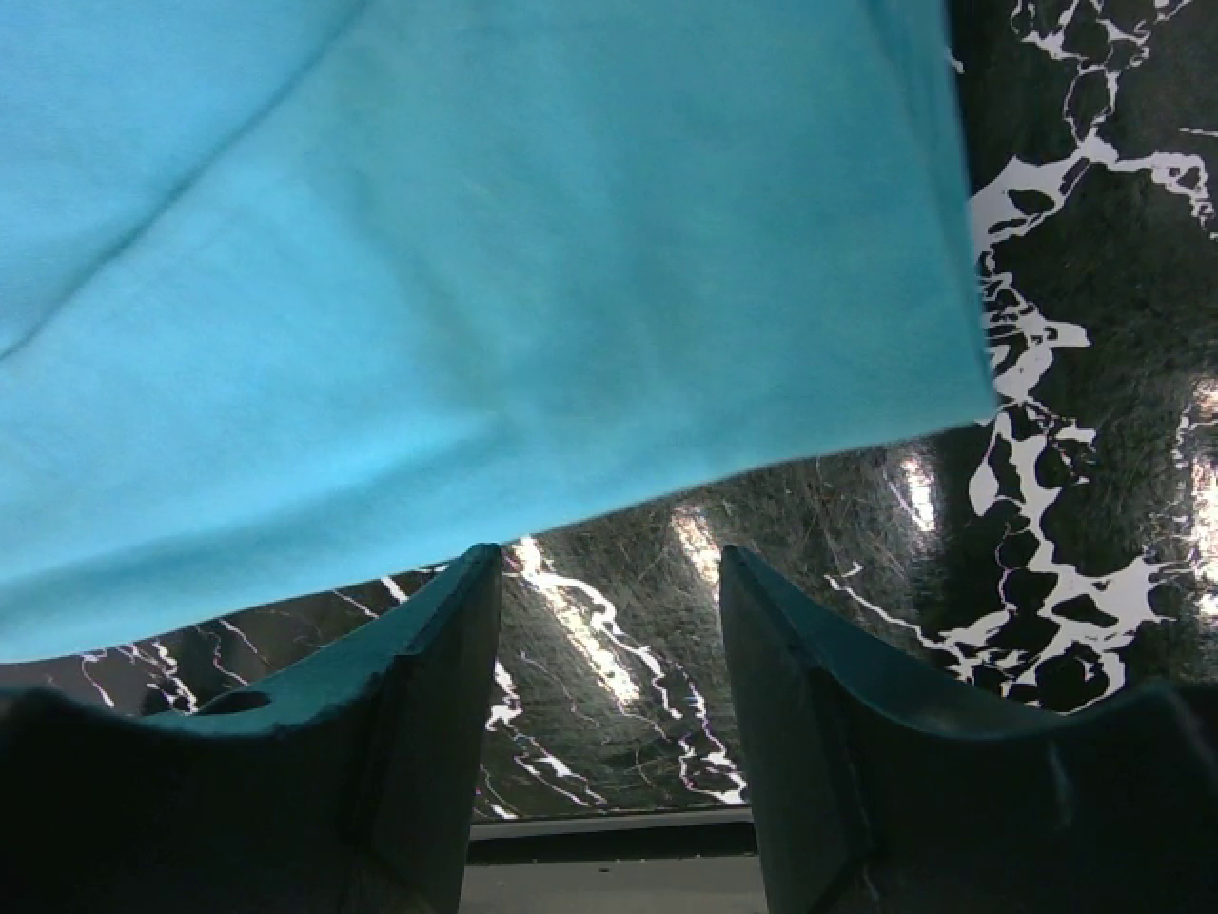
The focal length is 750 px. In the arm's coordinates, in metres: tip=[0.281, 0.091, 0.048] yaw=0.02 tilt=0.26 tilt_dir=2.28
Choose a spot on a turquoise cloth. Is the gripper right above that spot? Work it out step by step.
Turquoise cloth: at (383, 284)
Going straight down, the gripper lands at: (636, 445)
Offset right in the picture ≈ -0.054 m
Offset up in the picture ≈ 0.039 m
Picture right, in the arm's axes = (cos(yaw), sin(yaw)) = (cos(0.02), sin(0.02)) = (1.000, 0.020)
Picture up, in the arm's axes = (-sin(yaw), cos(yaw)) = (-0.020, 1.000)
Move = offset right * picture right + offset up * picture up = -0.054 * (1.000, 0.020) + 0.039 * (-0.020, 1.000) = (-0.055, 0.038) m
Goal = tip + move = (0.281, 0.091) + (-0.055, 0.038) = (0.226, 0.129) m
Length of the move = sqrt((-0.055)^2 + 0.038^2) = 0.067 m
Lined up (within 0.02 m)? 0.067 >= 0.02, so no
